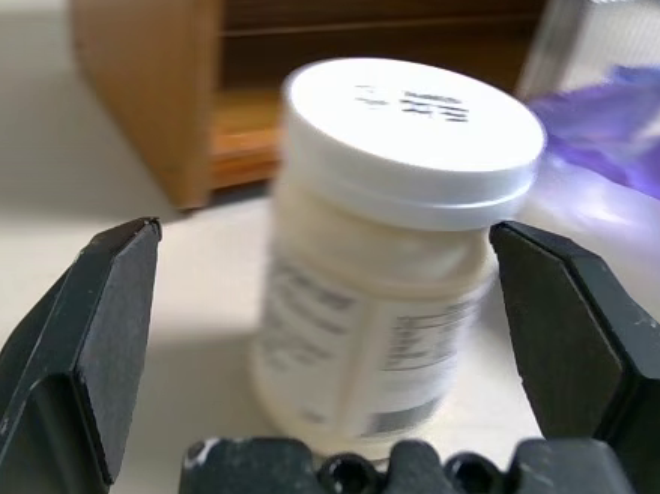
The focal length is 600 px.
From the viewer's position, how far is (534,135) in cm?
12.8

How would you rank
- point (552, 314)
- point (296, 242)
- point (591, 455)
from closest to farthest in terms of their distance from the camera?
1. point (591, 455)
2. point (552, 314)
3. point (296, 242)

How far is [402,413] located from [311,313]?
1.39 inches

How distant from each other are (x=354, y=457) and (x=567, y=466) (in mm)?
22

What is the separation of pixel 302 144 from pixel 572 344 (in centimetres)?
6.2

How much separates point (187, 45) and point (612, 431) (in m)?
0.174

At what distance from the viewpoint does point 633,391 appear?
0.074 metres

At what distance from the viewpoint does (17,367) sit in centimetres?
6.8

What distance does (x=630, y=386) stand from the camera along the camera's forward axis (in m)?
0.075

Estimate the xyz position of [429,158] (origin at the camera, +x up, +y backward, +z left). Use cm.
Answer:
(1.7, -11.2, -1.8)

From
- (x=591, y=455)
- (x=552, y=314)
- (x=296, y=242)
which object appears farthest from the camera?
(x=296, y=242)

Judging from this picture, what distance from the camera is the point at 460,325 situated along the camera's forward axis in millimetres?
137

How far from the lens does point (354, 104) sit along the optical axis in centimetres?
12.6

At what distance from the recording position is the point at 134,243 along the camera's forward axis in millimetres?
96

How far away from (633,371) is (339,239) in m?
0.061

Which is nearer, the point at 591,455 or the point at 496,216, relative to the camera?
the point at 591,455

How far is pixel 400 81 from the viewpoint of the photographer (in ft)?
0.460

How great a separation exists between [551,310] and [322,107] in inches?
2.37

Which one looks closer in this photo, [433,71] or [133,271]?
[133,271]

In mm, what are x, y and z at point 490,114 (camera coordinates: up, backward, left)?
(30, -133, -36)

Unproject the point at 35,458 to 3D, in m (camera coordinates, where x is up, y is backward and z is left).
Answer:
(-0.024, -0.065, 0.033)

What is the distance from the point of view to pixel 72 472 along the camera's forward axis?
0.240 ft
